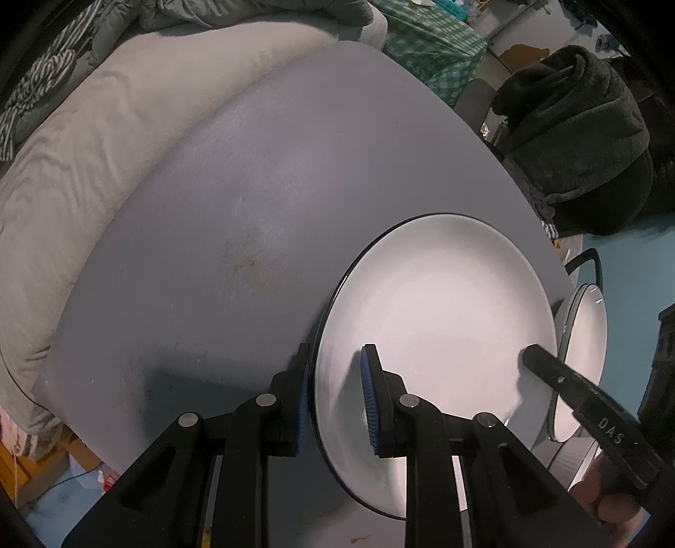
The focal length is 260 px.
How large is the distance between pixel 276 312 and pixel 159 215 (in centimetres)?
8.3

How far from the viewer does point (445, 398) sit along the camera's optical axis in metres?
0.139

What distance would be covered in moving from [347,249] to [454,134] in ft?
0.466

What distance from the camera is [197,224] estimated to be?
0.384ft

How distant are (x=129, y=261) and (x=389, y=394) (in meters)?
0.139

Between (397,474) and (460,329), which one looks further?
(460,329)

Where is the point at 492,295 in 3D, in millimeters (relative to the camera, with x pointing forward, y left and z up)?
(148, -103, -7)

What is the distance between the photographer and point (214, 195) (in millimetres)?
120

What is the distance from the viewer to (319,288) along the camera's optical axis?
13.4 cm

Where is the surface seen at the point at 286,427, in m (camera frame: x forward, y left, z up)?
(0.071, 0.015, -0.044)

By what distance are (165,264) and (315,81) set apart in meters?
0.151

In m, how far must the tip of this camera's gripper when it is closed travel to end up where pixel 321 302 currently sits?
0.026

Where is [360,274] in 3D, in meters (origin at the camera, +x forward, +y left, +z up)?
(0.120, -0.012, 0.004)

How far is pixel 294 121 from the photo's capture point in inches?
5.24

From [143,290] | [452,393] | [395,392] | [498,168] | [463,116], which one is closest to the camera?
[395,392]

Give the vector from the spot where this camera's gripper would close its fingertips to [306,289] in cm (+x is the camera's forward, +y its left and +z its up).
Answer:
(0.1, 1.4, 3.2)

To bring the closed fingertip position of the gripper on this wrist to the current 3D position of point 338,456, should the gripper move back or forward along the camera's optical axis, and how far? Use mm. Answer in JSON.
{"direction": "back", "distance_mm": 29}

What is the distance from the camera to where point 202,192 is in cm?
11.8

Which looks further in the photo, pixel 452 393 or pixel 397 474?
pixel 452 393

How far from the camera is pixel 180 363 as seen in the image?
11.1 centimetres

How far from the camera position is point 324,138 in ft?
0.453

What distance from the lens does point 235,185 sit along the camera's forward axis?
123mm

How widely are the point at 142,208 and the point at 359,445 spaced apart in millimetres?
168

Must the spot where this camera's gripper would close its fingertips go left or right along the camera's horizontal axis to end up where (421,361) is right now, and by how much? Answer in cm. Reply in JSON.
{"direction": "right", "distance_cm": 4.9}

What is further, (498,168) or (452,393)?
(498,168)

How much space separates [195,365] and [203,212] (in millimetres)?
78

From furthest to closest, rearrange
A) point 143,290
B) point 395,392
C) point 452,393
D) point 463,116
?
1. point 463,116
2. point 452,393
3. point 143,290
4. point 395,392
